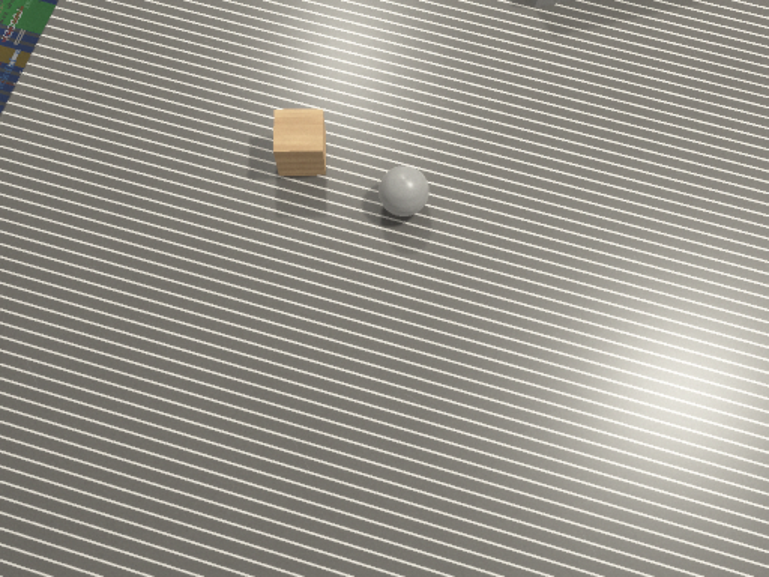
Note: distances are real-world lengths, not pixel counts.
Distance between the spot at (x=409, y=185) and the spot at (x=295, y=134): 8 cm
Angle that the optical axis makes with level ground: 71°
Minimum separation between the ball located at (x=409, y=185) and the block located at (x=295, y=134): 4 cm
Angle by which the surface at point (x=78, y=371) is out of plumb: 90°
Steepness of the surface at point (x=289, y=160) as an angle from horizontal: 90°
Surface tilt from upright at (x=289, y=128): 90°
